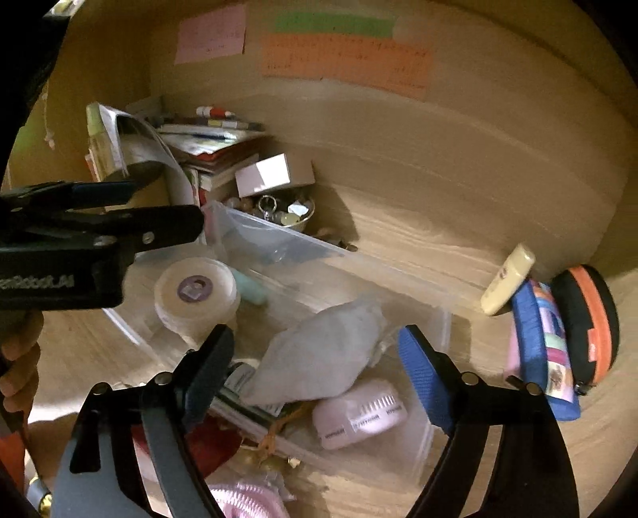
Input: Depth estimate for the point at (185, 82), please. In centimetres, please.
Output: 27.5 cm
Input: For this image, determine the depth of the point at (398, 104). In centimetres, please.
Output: 21.6 cm
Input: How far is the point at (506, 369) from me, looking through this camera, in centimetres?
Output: 19.8 cm
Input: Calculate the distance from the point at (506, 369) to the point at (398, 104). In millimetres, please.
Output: 321 mm
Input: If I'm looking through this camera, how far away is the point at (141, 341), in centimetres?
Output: 12.3 cm
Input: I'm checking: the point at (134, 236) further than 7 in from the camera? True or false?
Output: false
